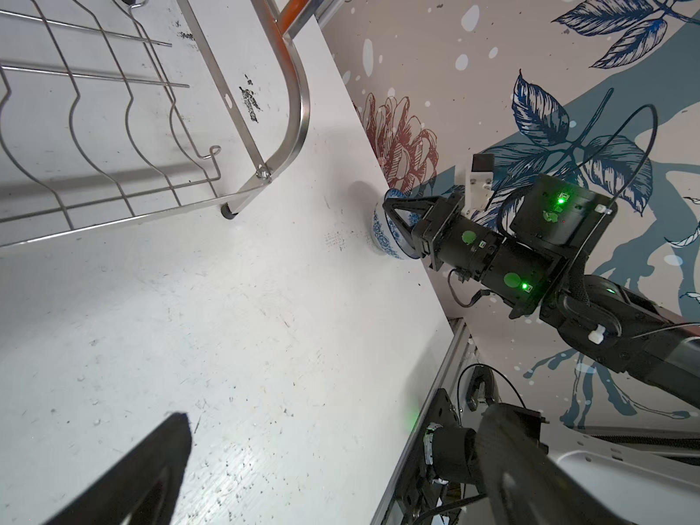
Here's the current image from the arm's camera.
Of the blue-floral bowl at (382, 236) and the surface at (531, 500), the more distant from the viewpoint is the blue-floral bowl at (382, 236).
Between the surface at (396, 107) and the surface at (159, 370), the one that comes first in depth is the surface at (159, 370).
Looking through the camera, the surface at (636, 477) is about 0.297 m away.
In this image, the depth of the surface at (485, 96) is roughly 0.547 m.
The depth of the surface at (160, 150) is 0.268 m.
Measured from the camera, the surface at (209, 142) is 0.312 m away.
